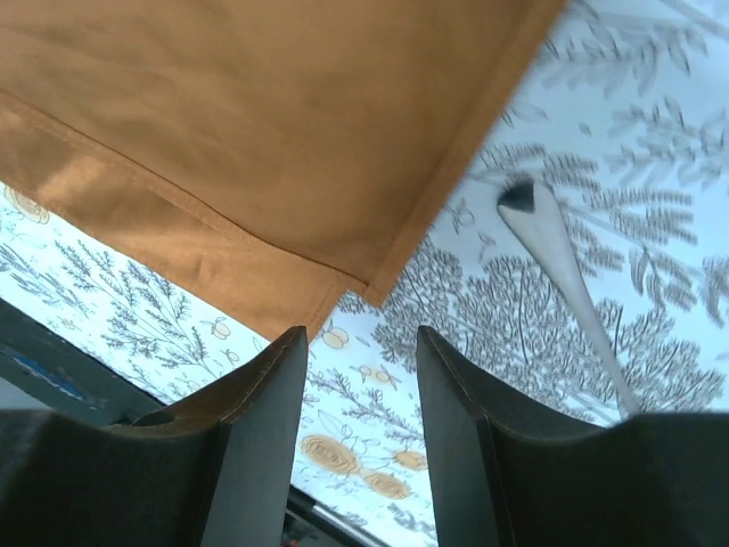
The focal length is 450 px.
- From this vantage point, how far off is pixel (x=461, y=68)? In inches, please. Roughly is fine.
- The camera is 5 inches from pixel (x=461, y=68).
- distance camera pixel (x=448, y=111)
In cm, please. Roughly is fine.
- Depth: 13 centimeters.
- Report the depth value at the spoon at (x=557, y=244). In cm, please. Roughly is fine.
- The spoon at (x=557, y=244) sits about 15 centimeters away.
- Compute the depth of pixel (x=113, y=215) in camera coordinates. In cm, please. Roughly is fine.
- Somewhere near 21 centimeters.
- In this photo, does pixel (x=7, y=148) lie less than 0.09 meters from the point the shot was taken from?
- no
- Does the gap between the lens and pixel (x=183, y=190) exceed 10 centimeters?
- yes
